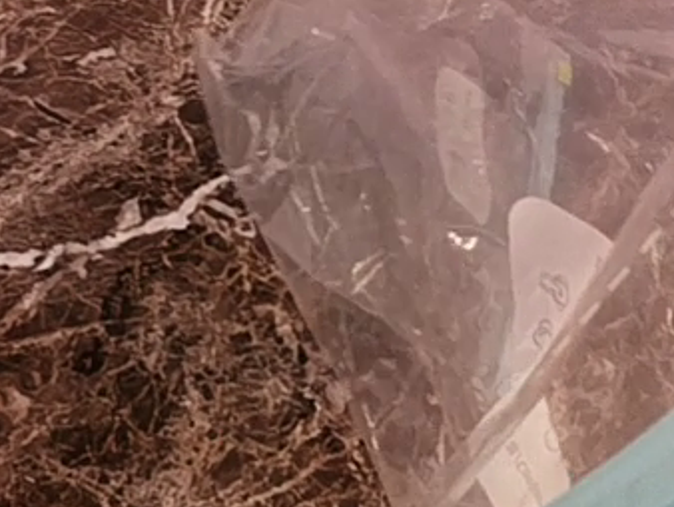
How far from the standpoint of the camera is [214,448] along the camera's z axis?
0.701 feet

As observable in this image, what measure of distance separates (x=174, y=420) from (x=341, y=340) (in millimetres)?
68

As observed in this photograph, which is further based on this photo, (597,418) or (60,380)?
(597,418)

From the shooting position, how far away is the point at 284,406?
0.229 m

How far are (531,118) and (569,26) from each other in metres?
0.095

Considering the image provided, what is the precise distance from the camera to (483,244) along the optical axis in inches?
11.30

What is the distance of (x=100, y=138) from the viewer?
0.236 metres

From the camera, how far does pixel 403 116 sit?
295mm

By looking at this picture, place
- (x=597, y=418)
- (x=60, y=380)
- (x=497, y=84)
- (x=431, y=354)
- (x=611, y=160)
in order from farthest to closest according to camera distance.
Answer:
1. (x=611, y=160)
2. (x=497, y=84)
3. (x=597, y=418)
4. (x=431, y=354)
5. (x=60, y=380)

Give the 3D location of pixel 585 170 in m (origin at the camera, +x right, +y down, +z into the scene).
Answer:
(0.128, -0.042, 0.335)

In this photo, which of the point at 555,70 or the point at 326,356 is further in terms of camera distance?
the point at 555,70

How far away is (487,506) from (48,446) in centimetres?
15.8

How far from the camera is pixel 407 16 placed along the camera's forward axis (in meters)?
0.321

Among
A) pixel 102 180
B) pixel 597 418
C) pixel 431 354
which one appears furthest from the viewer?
pixel 597 418

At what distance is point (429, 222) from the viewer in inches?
11.03

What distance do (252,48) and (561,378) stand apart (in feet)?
0.628

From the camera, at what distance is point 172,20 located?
0.878ft

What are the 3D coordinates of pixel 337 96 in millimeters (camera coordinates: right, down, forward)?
(0, -66, 284)

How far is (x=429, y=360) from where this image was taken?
257 mm

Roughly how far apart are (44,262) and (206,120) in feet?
0.275

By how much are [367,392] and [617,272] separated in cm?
15.4

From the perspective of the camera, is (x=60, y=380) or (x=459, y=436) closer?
(x=60, y=380)

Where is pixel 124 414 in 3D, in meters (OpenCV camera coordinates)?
(-0.067, 0.051, 0.206)
